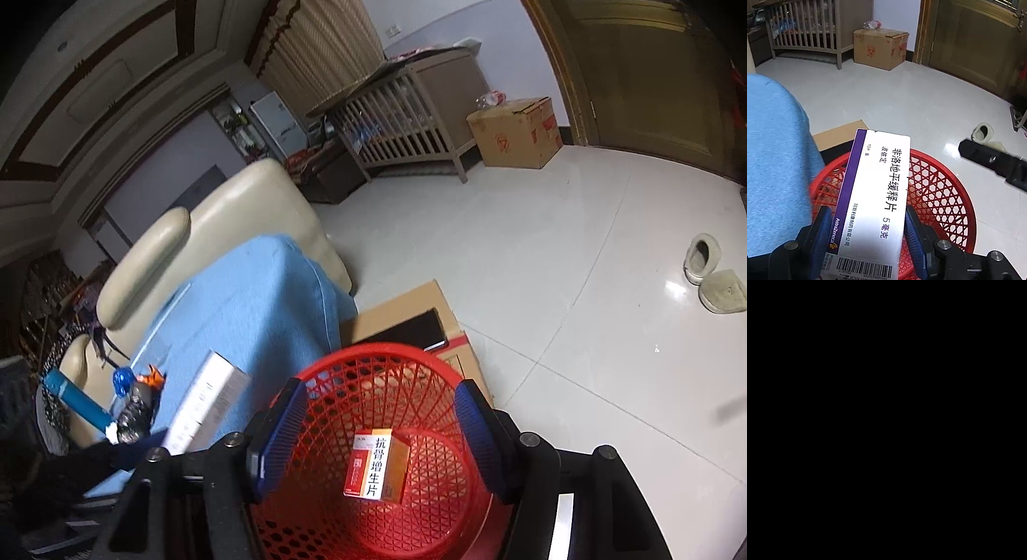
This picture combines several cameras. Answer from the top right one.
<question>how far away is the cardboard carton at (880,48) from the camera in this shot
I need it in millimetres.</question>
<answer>1719 mm.</answer>
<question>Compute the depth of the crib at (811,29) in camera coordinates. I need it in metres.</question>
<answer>1.627 m.</answer>
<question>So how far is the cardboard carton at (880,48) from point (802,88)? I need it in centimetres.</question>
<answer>86.6 cm.</answer>
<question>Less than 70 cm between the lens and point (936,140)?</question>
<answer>No.</answer>
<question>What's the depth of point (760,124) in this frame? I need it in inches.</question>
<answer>9.9 in.</answer>
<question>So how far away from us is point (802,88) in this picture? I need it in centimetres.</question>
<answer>151.5 cm.</answer>
